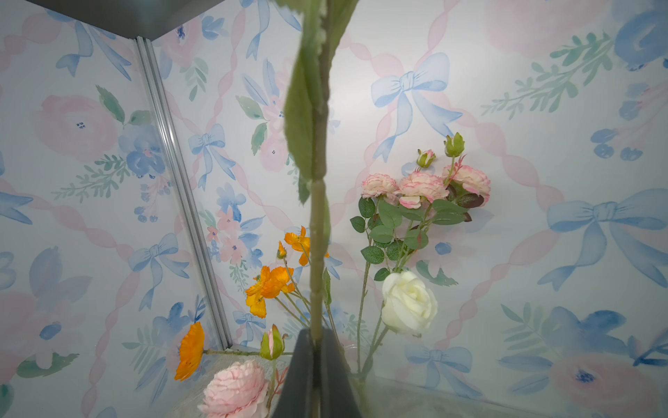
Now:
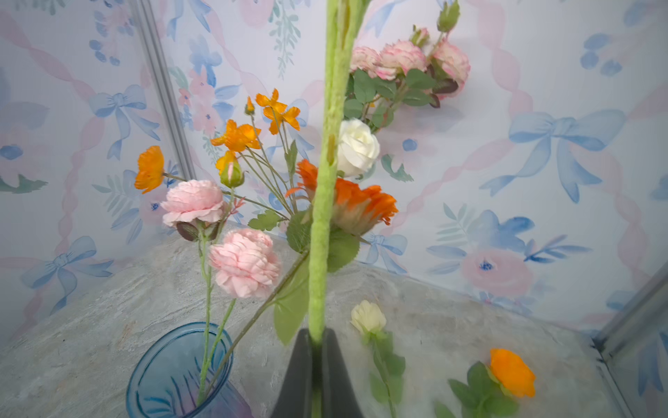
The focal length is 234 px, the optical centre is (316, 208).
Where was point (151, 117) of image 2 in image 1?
[182, 258]
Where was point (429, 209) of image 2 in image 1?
[485, 313]
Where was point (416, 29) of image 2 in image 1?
[422, 153]
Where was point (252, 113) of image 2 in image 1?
[284, 257]
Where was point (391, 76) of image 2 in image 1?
[417, 205]
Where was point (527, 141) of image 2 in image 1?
[573, 229]
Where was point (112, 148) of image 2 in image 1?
[145, 299]
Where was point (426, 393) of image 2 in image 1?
out of view
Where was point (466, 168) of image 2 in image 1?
[513, 263]
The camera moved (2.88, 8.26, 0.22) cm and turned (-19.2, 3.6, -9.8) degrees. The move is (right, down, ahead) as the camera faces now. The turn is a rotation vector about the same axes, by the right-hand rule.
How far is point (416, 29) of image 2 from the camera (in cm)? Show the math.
In image 1: (422, 153)
Lens distortion: small, but non-square pixels can throw off triangulation
Estimated depth: about 42.8 cm
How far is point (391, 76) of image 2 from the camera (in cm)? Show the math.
In image 1: (417, 205)
Lens distortion: small, but non-square pixels can throw off triangulation
Estimated depth: about 33.8 cm
